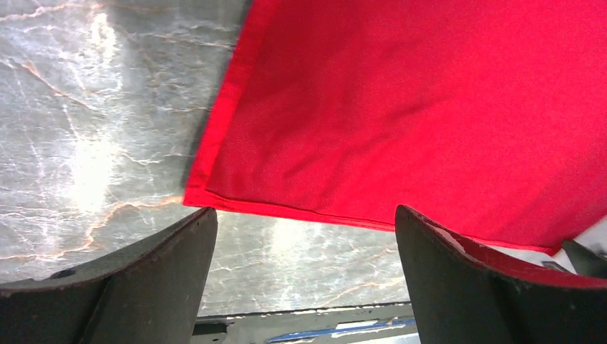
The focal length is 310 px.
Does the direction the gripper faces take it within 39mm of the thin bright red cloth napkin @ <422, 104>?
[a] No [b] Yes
a
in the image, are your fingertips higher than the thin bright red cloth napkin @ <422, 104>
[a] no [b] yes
a
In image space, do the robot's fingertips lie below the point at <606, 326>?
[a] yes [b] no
b
